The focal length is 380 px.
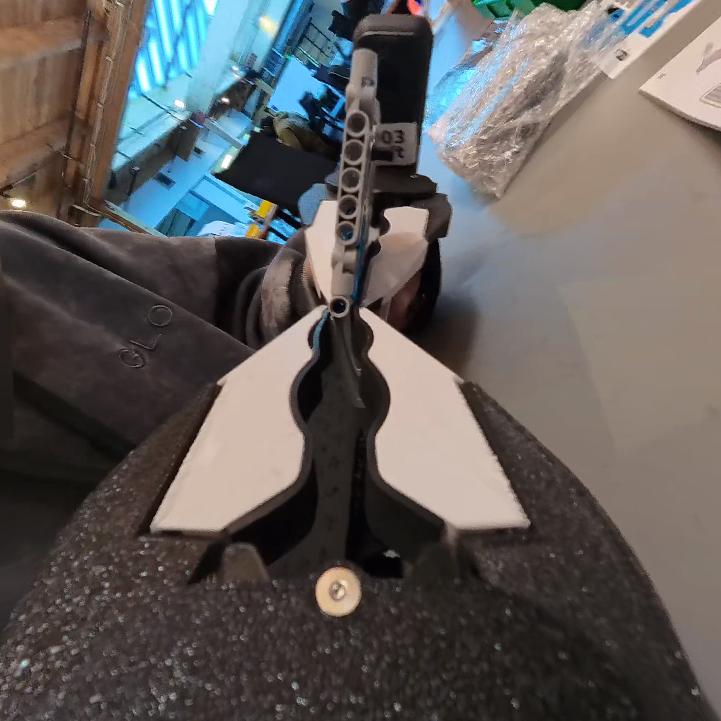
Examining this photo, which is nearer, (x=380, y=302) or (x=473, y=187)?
(x=380, y=302)

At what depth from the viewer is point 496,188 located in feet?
1.03

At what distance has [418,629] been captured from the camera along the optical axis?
0.05 m

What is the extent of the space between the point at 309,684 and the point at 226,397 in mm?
59

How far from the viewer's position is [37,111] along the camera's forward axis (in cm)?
392.5

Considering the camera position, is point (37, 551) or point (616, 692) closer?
point (616, 692)

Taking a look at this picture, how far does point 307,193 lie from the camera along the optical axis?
0.24 meters

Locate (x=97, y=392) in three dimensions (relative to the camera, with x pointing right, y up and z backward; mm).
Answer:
(-216, -25, -305)

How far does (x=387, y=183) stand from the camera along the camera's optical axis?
0.24 m

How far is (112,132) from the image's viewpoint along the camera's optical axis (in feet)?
14.94

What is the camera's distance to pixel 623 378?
16.8cm

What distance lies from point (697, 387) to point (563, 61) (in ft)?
0.87

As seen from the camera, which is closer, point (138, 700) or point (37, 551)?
point (138, 700)

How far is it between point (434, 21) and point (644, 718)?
128.1cm

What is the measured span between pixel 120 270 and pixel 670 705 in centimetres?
45.7

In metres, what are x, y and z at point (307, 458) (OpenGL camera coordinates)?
(-0.011, -0.019, -0.076)

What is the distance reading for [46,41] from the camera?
11.147 ft

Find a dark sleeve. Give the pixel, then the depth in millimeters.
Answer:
[110,311], 348 millimeters
